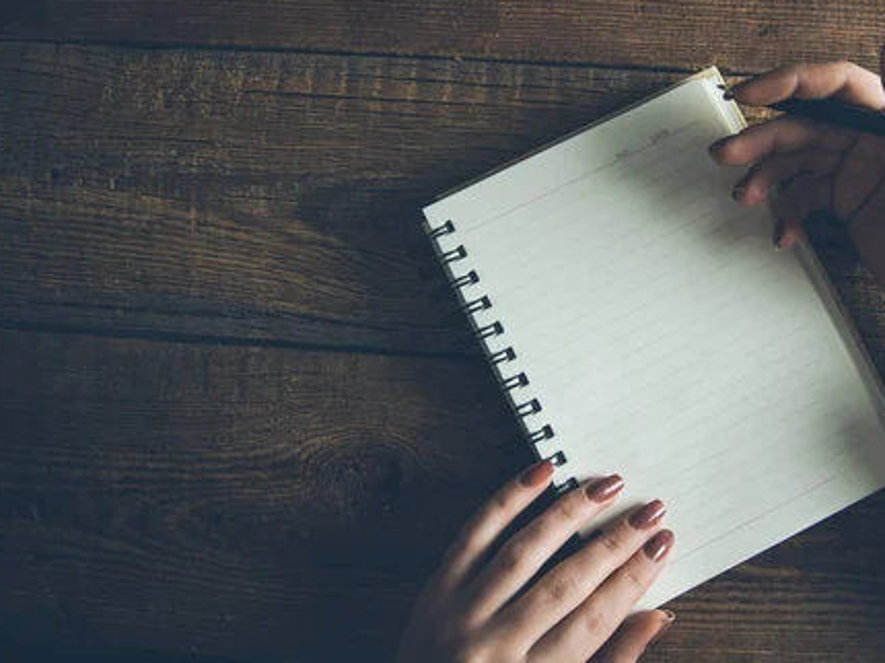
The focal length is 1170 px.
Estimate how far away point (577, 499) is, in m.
0.52
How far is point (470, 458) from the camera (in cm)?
54.9
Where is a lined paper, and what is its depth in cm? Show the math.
Pixel: (674, 336)
Opposite edges: (534, 155), (813, 521)
Size in pixels = √((813 − 534)² + (521 − 155)²) = 460 px
Physical size ≈ 21.0 cm
Depth = focal length × physical size ÷ size in pixels = 1170 × 21.0 ÷ 460 = 53.4 cm
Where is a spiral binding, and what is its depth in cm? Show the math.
Pixel: (501, 353)
Opposite edges: (437, 227), (569, 491)
Size in pixels = √((569 − 437)² + (491 − 227)²) = 295 px
Physical size ≈ 13.4 cm
Depth = focal length × physical size ÷ size in pixels = 1170 × 13.4 ÷ 295 = 53.1 cm
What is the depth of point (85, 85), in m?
0.57
